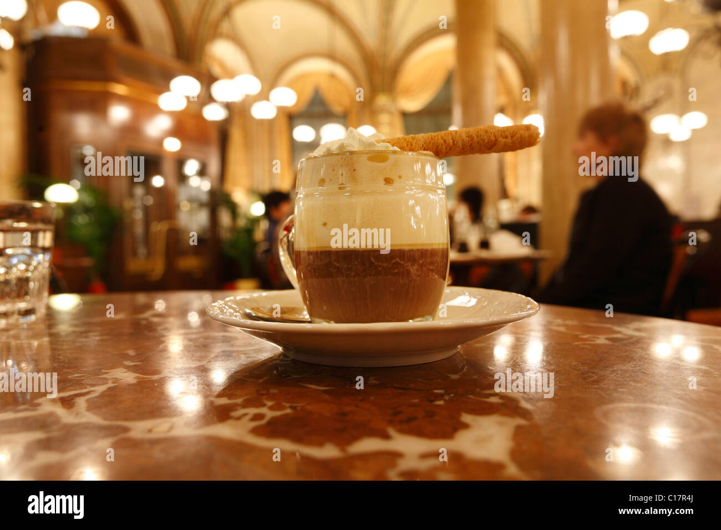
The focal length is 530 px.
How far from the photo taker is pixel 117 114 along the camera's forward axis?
798 cm

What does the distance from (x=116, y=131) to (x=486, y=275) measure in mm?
6347

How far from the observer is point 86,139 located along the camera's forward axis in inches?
303

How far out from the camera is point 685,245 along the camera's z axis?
131 inches

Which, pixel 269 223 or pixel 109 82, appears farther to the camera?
pixel 109 82

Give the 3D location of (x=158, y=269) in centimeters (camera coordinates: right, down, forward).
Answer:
(-328, 8, 863)

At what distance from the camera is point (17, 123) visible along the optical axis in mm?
7371

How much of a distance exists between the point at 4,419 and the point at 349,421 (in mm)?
274

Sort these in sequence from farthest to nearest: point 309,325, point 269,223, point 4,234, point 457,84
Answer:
point 457,84, point 269,223, point 4,234, point 309,325

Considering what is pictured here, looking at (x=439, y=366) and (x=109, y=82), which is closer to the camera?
(x=439, y=366)

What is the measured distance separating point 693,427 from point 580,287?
6.48 feet

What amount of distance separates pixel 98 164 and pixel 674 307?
7565 millimetres

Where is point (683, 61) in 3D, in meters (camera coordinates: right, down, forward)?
(6.88, -4.34, 11.32)

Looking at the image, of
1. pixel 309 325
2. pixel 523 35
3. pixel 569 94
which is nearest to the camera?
pixel 309 325

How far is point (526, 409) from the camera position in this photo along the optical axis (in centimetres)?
43

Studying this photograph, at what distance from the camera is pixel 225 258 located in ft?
33.9

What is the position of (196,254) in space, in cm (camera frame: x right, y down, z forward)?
(-299, -20, 969)

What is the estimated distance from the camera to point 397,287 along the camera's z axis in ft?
2.12

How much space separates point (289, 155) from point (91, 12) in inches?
328

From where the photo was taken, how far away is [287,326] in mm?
509

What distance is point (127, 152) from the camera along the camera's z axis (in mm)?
8188

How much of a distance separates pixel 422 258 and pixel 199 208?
9.60 metres
